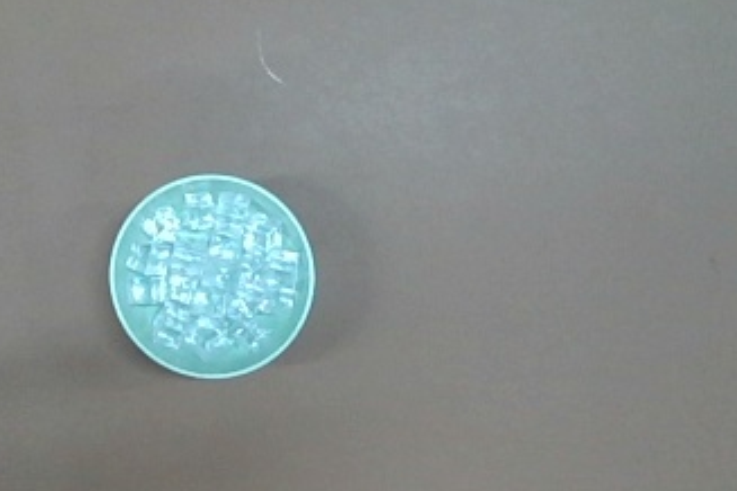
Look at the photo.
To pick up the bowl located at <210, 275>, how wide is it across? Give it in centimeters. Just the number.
13.6

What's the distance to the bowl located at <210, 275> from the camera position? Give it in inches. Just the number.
23.1

